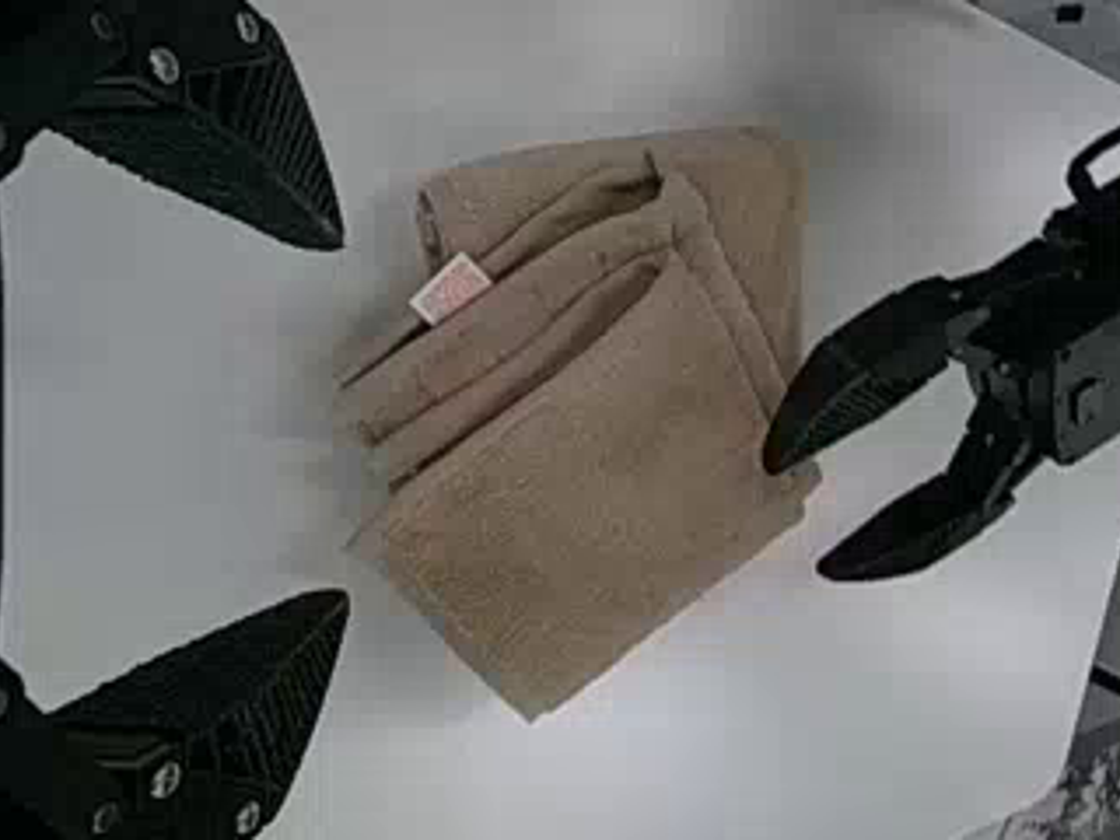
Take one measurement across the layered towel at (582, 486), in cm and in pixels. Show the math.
True span ≈ 22.3 cm
Opposite edges: (562, 145), (594, 676)
Span in the image = √((594 - 562)² + (676 - 145)²) = 532 px
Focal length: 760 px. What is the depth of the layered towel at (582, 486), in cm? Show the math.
Distance = focal length · true span / span in the image = 760 · 22.3 / 532 = 31.9 cm
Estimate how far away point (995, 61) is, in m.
0.444
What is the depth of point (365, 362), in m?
0.276
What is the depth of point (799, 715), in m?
0.482
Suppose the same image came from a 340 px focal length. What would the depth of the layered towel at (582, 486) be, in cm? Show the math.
Distance = focal length · true span / span in the image = 340 · 22.3 / 532 = 14.3 cm
